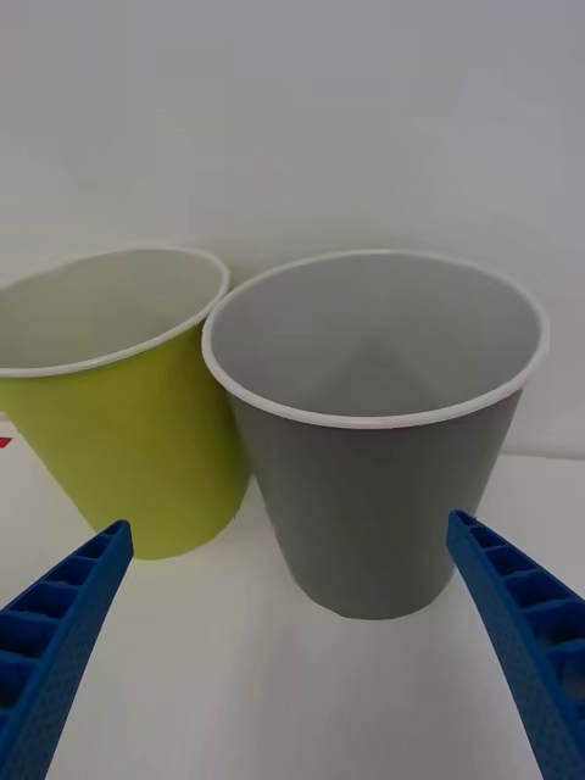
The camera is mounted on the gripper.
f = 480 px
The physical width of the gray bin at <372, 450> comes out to 7 inches.
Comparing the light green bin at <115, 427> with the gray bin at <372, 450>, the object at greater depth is the light green bin.
